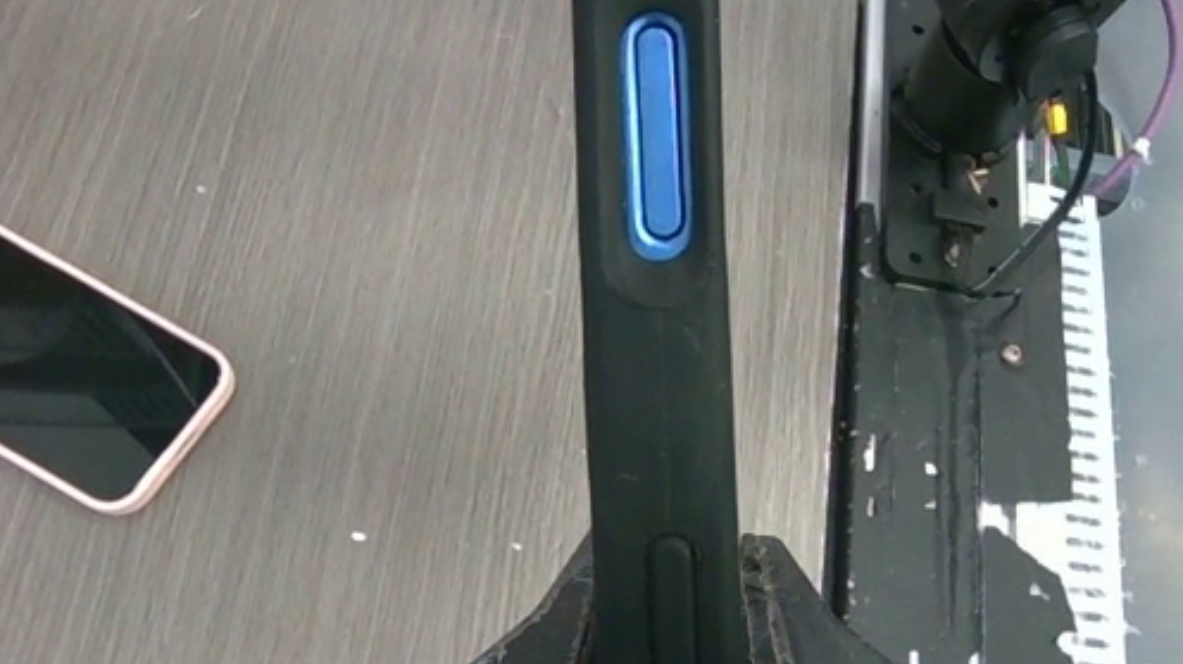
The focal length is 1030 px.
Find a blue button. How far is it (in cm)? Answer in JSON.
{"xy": [653, 39], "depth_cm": 8.0}
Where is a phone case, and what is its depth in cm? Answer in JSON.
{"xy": [136, 500], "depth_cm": 39.0}
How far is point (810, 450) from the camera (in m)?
0.459
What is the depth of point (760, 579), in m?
0.118
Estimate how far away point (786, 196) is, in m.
0.504
